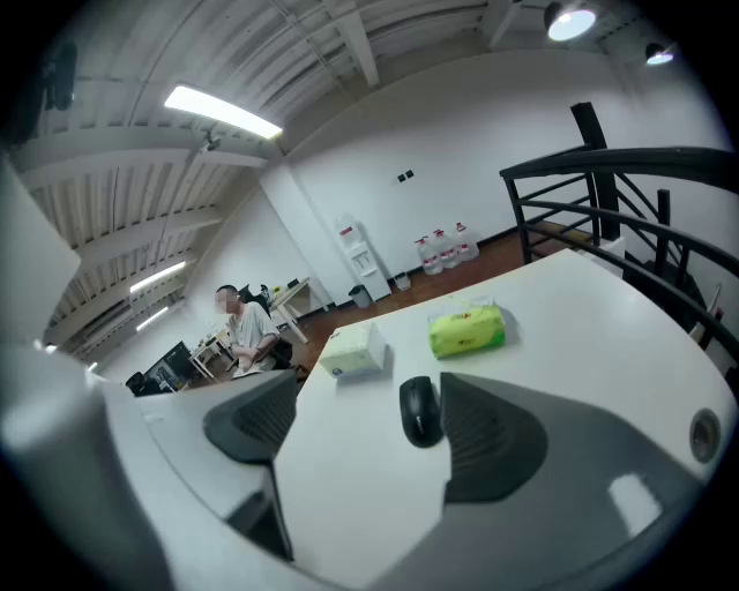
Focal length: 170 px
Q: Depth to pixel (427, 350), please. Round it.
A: around 0.3 m
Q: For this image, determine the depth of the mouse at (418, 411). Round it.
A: around 0.2 m
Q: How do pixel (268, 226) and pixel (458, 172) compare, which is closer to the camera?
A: pixel (458, 172)
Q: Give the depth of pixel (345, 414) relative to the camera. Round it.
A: around 0.3 m
